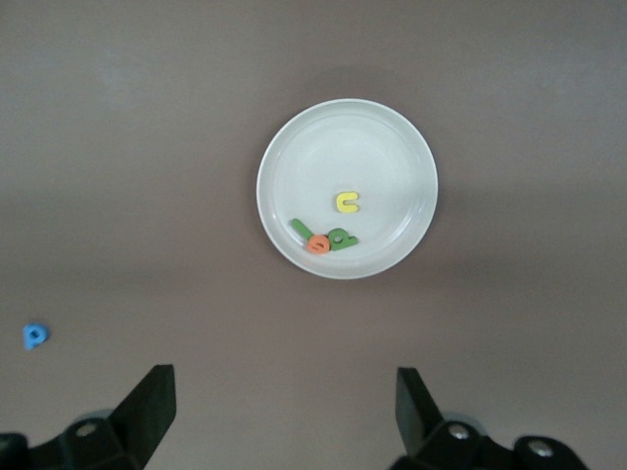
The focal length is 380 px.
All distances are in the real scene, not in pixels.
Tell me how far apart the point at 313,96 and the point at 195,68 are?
129 millimetres

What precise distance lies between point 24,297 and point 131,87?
297mm

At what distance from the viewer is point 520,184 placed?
1.448ft

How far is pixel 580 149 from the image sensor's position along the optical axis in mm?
431

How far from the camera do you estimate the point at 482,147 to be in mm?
431

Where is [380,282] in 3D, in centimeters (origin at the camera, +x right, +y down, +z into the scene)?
(8.3, 5.9, 47.3)

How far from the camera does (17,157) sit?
43.2 centimetres

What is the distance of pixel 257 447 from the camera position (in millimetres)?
538

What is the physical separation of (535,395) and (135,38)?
658 millimetres

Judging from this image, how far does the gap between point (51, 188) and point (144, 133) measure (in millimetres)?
131

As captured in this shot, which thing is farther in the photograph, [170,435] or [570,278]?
[170,435]

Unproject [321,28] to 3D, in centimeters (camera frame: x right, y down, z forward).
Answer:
(0.8, -21.6, 39.8)

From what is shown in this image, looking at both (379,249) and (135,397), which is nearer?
(135,397)

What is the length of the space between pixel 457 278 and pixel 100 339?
1.513 ft

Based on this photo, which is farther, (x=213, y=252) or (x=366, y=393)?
(x=366, y=393)

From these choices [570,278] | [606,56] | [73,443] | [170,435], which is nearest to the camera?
[73,443]

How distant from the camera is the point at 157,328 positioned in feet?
1.603

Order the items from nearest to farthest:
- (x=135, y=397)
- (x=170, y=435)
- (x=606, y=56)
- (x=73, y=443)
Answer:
(x=73, y=443), (x=135, y=397), (x=606, y=56), (x=170, y=435)

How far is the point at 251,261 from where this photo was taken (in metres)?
0.465

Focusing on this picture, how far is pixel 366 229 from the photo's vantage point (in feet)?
1.480

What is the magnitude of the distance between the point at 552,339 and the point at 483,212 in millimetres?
202

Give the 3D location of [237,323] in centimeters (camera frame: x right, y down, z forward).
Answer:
(-9.7, 11.2, 48.7)

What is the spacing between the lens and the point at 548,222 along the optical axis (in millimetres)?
453
